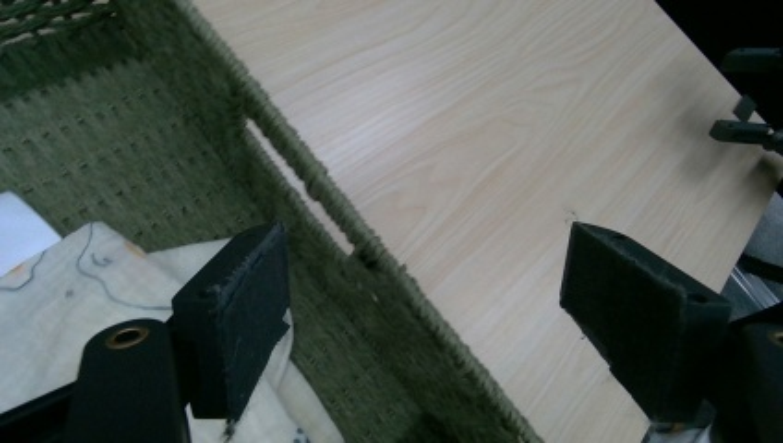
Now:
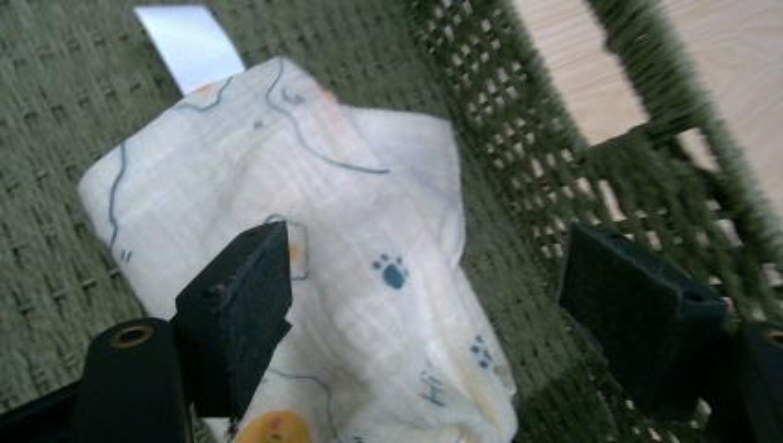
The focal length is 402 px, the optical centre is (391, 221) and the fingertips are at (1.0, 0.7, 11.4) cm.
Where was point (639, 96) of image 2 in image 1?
[342, 232]
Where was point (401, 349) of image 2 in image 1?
out of view
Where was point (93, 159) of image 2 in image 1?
out of view
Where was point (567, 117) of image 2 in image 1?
[326, 236]
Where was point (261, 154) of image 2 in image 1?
[72, 320]
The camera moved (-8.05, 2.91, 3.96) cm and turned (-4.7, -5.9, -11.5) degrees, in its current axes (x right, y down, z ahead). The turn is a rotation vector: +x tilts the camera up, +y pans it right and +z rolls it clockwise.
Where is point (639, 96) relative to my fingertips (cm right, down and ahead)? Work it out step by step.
Match in image 1: (342, 232)
Lens distortion: small
Without the rotation = (342, 232) rotated by (4.7, 5.9, 11.5) degrees = (385, 193)
Shift in x = 385 − 639 = -254 px
Pixels from centre = 385 − 391 = -6 px
Depth = (focal length × move right − pixels from centre × move ahead) / shift = (402 × (-8.05) − (-6) × 3.96) / (-254) = (-3236.1 − (-23.76)) / (-254) = -3212.34 / (-254) = 12.6 cm
Right of the camera = (x − centre x) × depth / focal length = (639 − 391) × 12.6 / 402 = 7.8 cm
Down from the camera = (y − centre y) × depth / focal length = (96 − 221) × 12.6 / 402 = -3.9 cm
Offset = (right, down, depth) − fingertips = (7.8, -3.9, 12.6) − (1.0, 0.7, 11.4) = (6.8, -4.6, 1.2) cm
Between the fingers? no
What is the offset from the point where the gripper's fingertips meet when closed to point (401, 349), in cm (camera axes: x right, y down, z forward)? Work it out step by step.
Match in image 1: out of view, so can't triangulate
Estimated depth ≈ 14.5 cm
Right of the camera = (x − centre x) × depth / focal length = (401 − 391) × 14.5 / 402 = 0.4 cm
Down from the camera = (y − centre y) × depth / focal length = (349 − 221) × 14.5 / 402 = 4.6 cm
Offset = (right, down, depth) − fingertips = (0.4, 4.6, 14.5) − (1.0, 0.7, 11.4) = (-0.6, 3.9, 3.1) cm
Between the fingers? no
